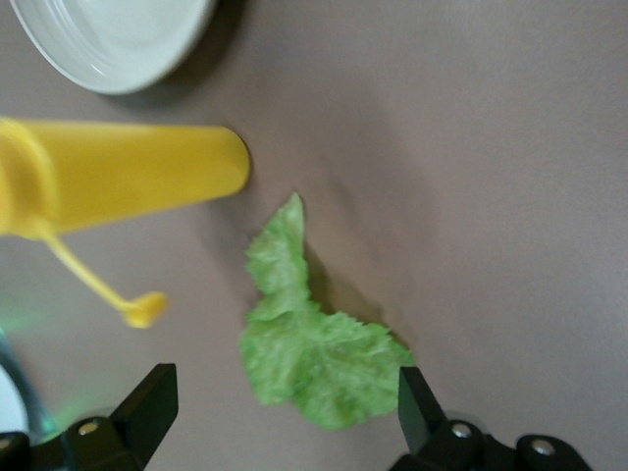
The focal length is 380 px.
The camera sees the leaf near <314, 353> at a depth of 257 millimetres.
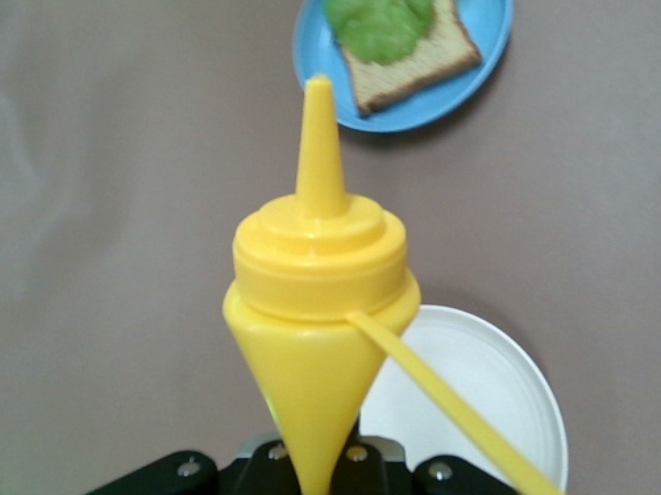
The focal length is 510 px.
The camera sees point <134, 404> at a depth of 533 millimetres.
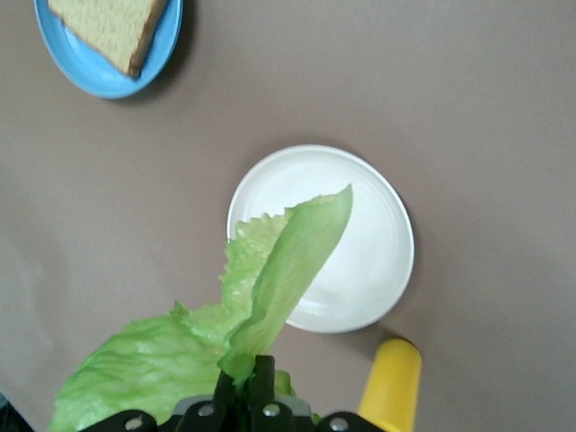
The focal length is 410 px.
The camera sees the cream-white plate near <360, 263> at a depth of 428 millimetres.
